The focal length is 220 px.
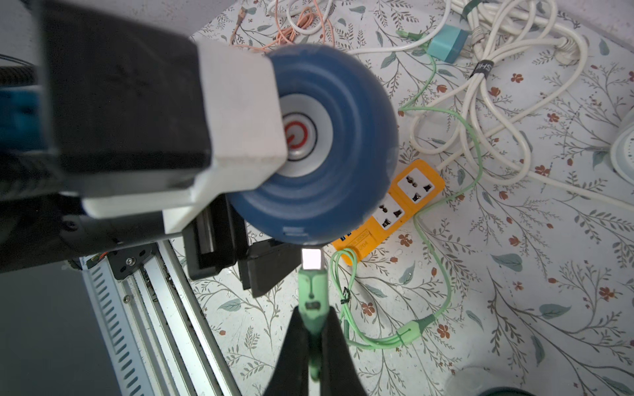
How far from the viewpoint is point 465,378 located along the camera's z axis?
24.0 cm

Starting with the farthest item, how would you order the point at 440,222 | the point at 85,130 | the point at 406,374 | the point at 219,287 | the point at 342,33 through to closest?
1. the point at 342,33
2. the point at 219,287
3. the point at 440,222
4. the point at 406,374
5. the point at 85,130

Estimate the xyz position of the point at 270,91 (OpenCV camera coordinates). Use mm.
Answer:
(-12, -27, 63)

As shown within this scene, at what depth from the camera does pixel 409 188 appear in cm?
28.7

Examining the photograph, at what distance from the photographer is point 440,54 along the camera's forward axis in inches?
14.06

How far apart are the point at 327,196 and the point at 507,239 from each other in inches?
12.45

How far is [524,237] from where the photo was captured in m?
0.278

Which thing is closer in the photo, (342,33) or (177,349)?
(177,349)

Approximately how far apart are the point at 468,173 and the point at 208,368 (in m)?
0.430

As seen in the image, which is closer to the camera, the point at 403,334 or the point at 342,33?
the point at 403,334

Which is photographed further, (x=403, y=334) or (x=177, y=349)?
(x=177, y=349)

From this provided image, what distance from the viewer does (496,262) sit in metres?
0.275

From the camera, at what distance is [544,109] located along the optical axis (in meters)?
0.320

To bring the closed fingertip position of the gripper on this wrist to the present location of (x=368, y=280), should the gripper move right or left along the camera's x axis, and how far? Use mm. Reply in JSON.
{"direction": "right", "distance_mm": 70}

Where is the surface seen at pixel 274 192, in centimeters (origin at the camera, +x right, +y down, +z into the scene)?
(-1.5, -0.1, 8.4)

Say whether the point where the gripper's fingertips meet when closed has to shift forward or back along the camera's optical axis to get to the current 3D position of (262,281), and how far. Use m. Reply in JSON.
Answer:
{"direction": "forward", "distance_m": 0.025}

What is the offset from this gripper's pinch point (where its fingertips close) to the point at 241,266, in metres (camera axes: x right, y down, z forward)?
(-0.042, -0.012, 0.031)

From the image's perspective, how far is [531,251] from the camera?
0.892 ft

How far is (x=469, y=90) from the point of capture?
0.307m

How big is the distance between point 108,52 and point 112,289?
1.422 feet

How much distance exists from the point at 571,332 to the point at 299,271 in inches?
13.93

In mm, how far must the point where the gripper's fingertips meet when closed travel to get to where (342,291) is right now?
213

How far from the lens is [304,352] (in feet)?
0.228

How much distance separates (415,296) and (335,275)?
103mm

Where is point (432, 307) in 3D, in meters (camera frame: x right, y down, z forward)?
(0.146, 0.130, 0.272)

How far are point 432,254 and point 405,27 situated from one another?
36.9 cm

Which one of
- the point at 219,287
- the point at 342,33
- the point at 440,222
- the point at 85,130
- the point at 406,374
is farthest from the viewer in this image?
the point at 342,33
